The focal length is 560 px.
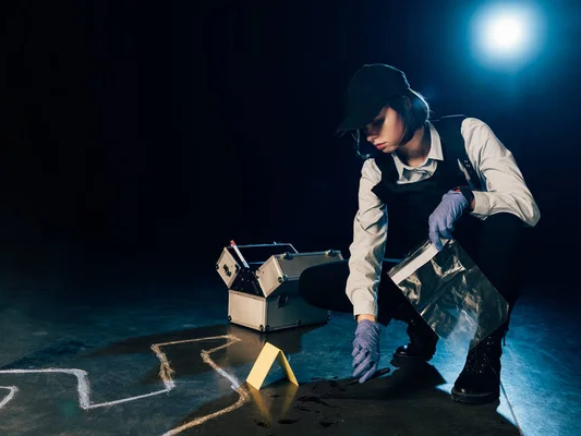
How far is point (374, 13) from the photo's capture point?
22.3ft

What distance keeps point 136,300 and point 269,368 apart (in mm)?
1921

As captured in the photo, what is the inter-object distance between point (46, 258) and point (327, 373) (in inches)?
169

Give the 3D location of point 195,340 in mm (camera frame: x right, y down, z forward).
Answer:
(-514, 664, 3005)

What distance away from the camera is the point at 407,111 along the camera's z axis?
89.9 inches

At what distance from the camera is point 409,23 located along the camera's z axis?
22.0 ft

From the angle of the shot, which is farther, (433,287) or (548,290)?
(548,290)

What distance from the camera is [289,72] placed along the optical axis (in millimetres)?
7270

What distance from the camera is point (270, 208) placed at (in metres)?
7.77

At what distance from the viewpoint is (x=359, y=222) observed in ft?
8.17

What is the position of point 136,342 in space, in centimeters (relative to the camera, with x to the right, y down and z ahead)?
(-82, 66, 294)

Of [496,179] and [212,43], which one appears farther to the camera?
[212,43]

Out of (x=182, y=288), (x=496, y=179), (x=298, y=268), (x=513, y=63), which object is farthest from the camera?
(x=513, y=63)

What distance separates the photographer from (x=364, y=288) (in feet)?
7.85

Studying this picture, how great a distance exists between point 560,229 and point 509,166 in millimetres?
5849

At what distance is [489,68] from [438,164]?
4.85 meters

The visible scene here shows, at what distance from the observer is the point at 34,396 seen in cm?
214

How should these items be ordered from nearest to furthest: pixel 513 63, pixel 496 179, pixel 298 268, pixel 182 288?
1. pixel 496 179
2. pixel 298 268
3. pixel 182 288
4. pixel 513 63

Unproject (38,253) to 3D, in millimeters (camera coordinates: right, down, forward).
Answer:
(-2793, 393, 6153)

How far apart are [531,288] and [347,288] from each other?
3307 millimetres

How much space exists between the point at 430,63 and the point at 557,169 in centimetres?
212

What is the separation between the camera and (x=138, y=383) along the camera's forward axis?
7.64ft
